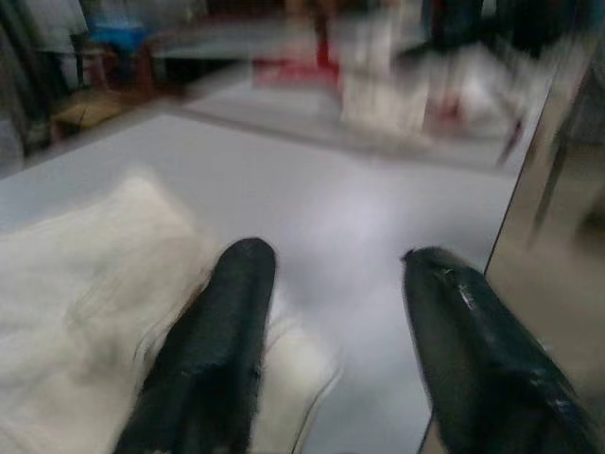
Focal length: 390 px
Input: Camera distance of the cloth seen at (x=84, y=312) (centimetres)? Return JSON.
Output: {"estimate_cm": 30}
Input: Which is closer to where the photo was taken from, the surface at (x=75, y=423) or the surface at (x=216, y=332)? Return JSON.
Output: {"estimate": "surface at (x=216, y=332)"}
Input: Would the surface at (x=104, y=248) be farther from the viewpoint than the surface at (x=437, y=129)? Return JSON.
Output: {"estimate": false}
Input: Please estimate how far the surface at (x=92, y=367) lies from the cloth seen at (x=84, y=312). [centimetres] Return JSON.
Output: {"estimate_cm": 5}
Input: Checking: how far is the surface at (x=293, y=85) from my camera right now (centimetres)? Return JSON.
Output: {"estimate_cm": 89}
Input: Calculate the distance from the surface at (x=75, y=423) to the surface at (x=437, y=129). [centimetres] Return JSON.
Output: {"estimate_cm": 58}
